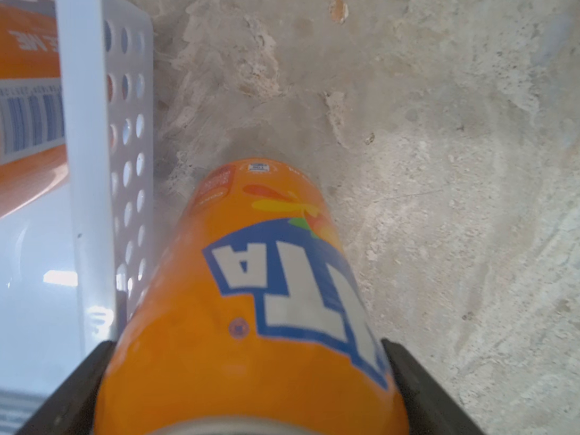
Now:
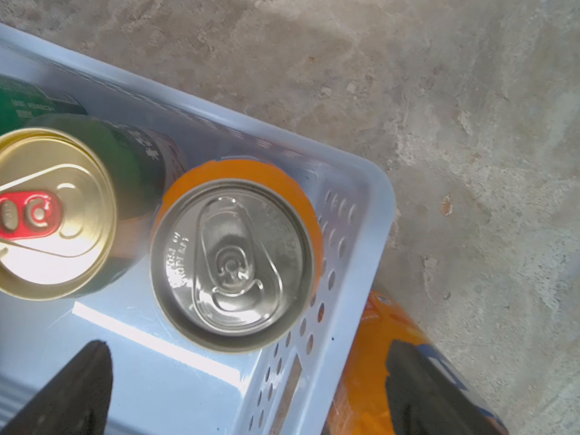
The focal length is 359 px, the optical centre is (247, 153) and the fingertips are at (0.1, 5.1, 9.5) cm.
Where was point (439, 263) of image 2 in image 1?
[347, 96]
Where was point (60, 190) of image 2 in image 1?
out of view
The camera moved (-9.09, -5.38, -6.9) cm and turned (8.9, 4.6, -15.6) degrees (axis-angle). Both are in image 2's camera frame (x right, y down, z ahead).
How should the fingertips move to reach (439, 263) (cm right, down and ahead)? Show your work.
Match in image 1: (347, 96)
Lens distortion: small
Corrected for the turn = (347, 96) rotated by (-8.9, -4.6, 15.6) degrees = (320, 176)
Disparity in x = 320 - 439 = -119 px
Pixels from centre = 320 - 247 = 73 px
Depth = (focal length · move right - pixels from centre · move ahead) / disparity = (359 · (-9.09) - 73 · (-6.9)) / (-119) = (-3263.31 - (-503.7)) / (-119) = -2759.61 / (-119) = 23.2 cm
Right of the camera ≈ 12.4 cm
Down from the camera ≈ 6.7 cm
From the fingertips = (right, down, depth) - fingertips = (12.4, 6.7, 23.2) - (0.1, 5.1, 9.5) = (12.3, 1.6, 13.7) cm
Is that point where the fingertips would close? no
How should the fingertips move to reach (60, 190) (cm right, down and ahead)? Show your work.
Match in image 1: out of view, so can't triangulate
Depth ≈ 12.2 cm
Right of the camera = (x - centre x) · depth / focal length = (60 - 247) · 12.2 / 359 = -6.4 cm
Down from the camera = (y - centre y) · depth / focal length = (190 - 153) · 12.2 / 359 = 1.3 cm
From the fingertips = (right, down, depth) - fingertips = (-6.4, 1.3, 12.2) - (0.1, 5.1, 9.5) = (-6.5, -3.8, 2.7) cm
Is that point where the fingertips would close? no
